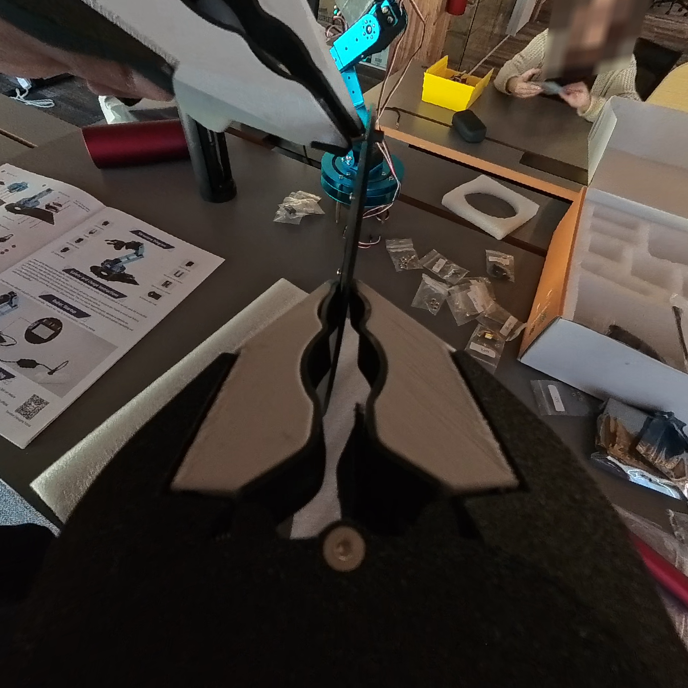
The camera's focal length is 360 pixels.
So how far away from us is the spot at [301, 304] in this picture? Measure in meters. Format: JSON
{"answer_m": 0.114}
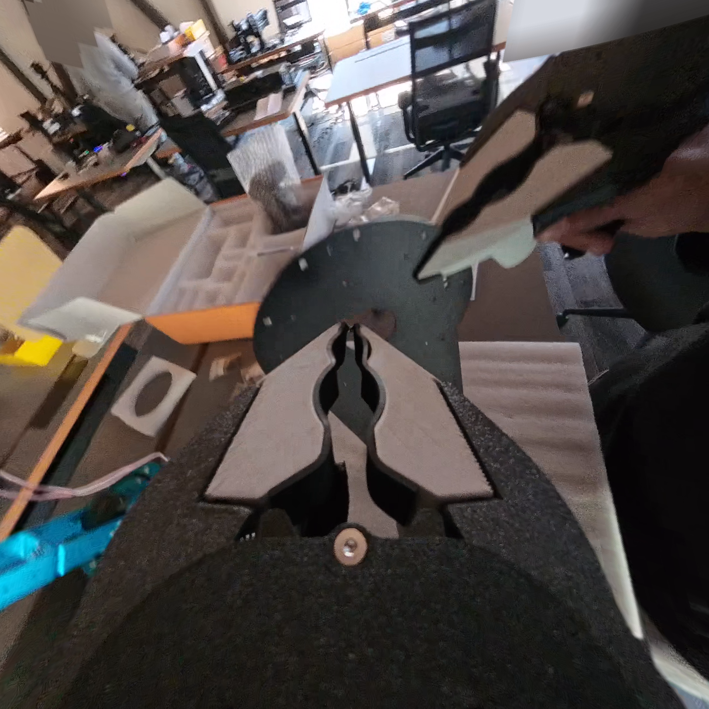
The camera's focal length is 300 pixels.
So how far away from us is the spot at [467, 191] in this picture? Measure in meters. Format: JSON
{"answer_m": 0.170}
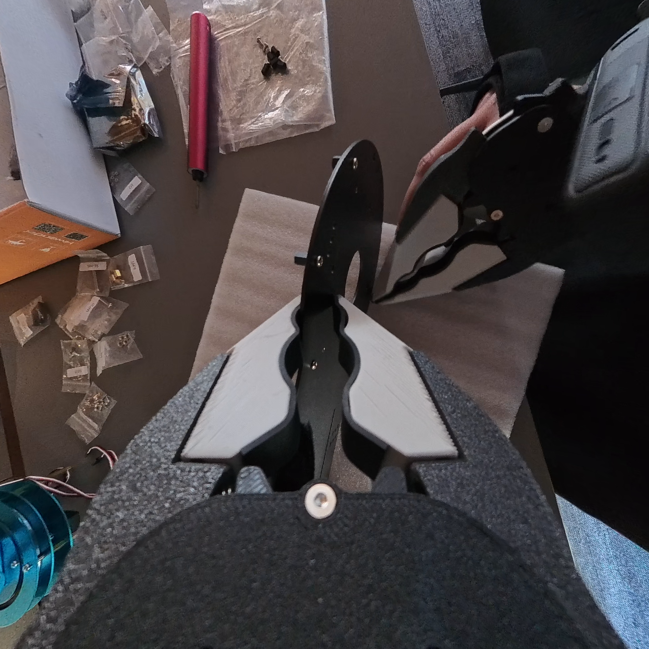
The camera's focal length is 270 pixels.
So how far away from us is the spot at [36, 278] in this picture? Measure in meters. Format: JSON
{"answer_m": 0.339}
